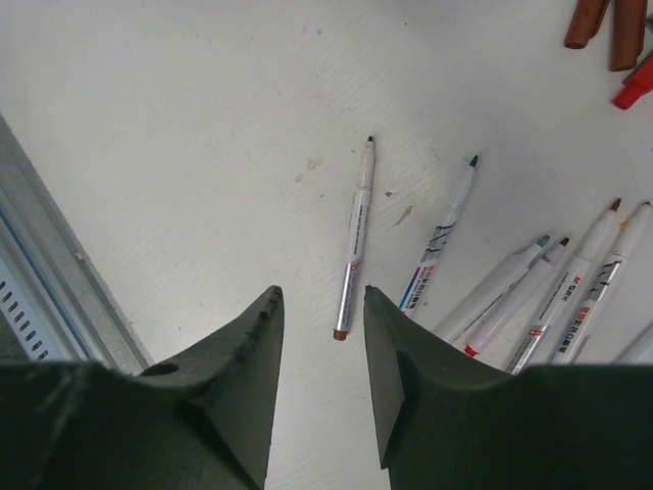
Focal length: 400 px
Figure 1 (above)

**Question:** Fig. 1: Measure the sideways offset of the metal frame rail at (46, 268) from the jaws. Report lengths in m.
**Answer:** Left: 0.247 meters.

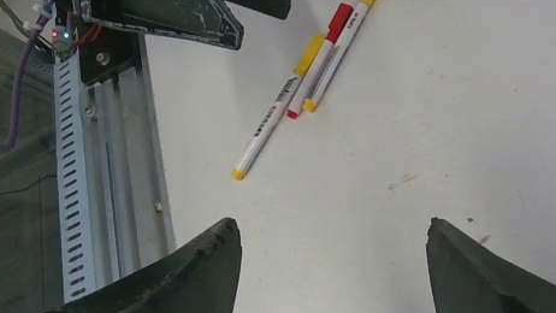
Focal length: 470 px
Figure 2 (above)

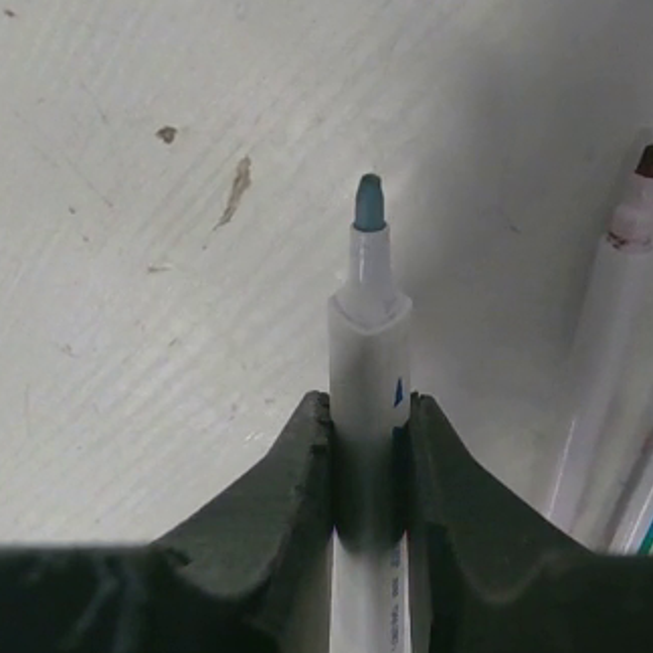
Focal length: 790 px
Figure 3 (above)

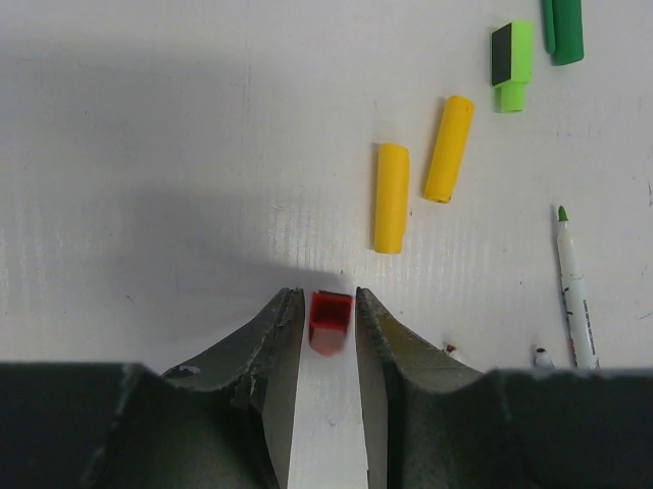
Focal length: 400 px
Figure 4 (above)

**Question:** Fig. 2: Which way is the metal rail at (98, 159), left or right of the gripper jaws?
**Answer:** Left.

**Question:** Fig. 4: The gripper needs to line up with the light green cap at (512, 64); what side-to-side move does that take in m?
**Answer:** Right: 0.075 meters.

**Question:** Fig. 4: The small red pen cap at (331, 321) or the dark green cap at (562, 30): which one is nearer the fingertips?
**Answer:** The small red pen cap.

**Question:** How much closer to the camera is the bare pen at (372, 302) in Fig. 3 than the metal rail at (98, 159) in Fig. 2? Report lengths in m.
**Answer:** 0.328 meters.

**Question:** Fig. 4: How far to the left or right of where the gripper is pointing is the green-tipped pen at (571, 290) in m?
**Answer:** Right: 0.120 meters.

